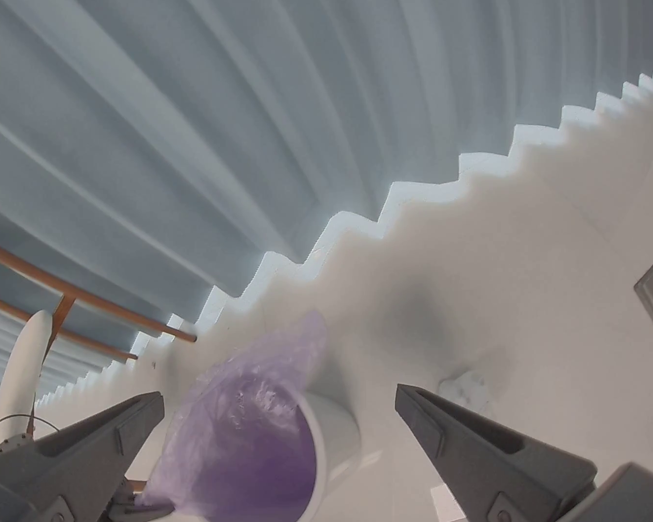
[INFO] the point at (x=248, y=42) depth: 304 mm
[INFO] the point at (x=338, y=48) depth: 343 mm
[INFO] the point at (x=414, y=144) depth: 524 mm
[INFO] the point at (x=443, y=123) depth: 466 mm
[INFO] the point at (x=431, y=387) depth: 420 mm
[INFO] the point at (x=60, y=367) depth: 658 mm
